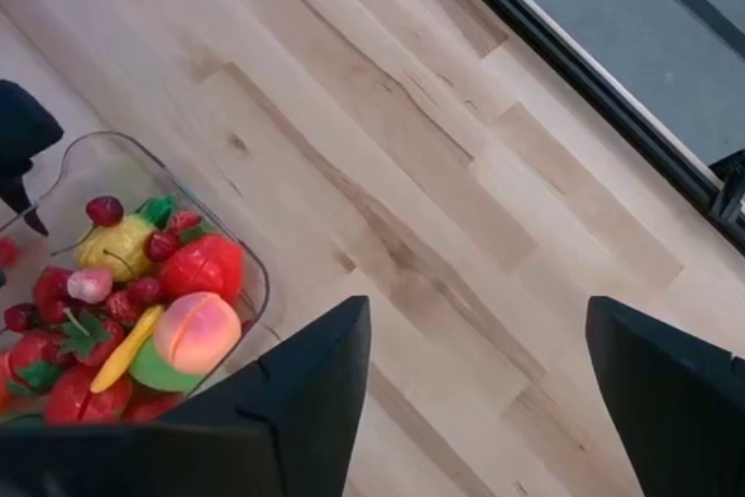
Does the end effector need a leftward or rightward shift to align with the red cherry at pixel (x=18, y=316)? Easy: left.
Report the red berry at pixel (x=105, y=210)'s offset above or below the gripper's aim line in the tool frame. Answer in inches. The up/down move of the end effector in its own frame that lines it up with the red berry at pixel (x=105, y=210) is 2.1 in down.
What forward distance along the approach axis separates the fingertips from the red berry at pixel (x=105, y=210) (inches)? I'd say 9.6 in.
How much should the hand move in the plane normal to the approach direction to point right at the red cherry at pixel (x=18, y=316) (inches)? Go 12.9 in to the left and 5.0 in down.
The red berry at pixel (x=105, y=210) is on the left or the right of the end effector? Should be left.
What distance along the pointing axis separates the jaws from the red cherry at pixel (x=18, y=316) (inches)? 8.6 in along the approach axis.
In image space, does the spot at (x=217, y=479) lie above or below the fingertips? The spot at (x=217, y=479) appears below the fingertips in the shot.
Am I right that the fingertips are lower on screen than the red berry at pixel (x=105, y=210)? Yes.
